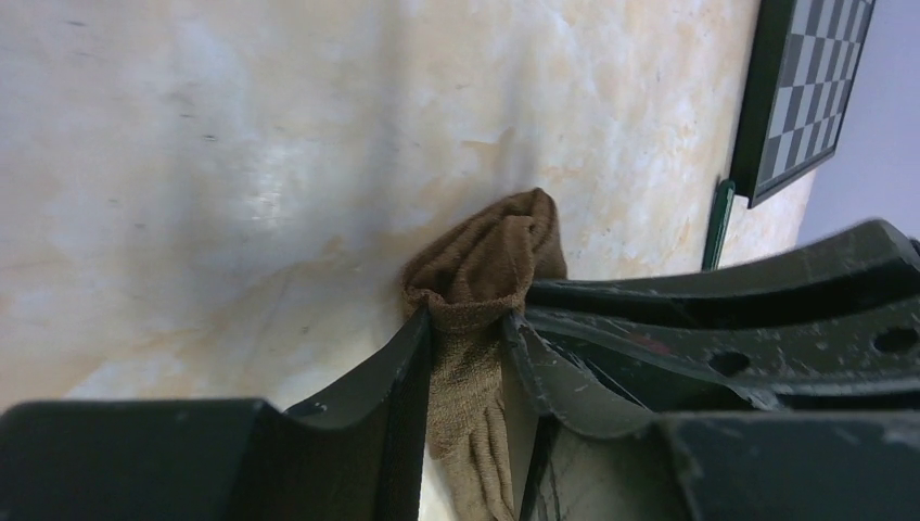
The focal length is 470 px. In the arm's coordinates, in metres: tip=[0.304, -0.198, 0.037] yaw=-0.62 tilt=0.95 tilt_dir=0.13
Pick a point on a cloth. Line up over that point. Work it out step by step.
Cloth: at (471, 274)
Spot straight below the gripper: (467, 321)
Gap right in the image: about 0.007 m
Gap up in the image: about 0.012 m
Image right, in the arm's axes = (cos(yaw), sin(yaw)) = (cos(-0.62), sin(-0.62)) = (0.814, -0.581)
Image up, in the arm's axes = (-sin(yaw), cos(yaw)) = (0.581, 0.814)
Move = gap right * image right + gap up * image up = 0.007 * (0.814, -0.581) + 0.012 * (0.581, 0.814) = (0.013, 0.006) m
Goal = tip + move = (0.304, -0.198) + (0.013, 0.006) = (0.317, -0.192) m
Distance to move = sqrt(0.013^2 + 0.006^2) = 0.014 m
Lined up before the move (within 0.02 m)? 0.014 < 0.02, so yes
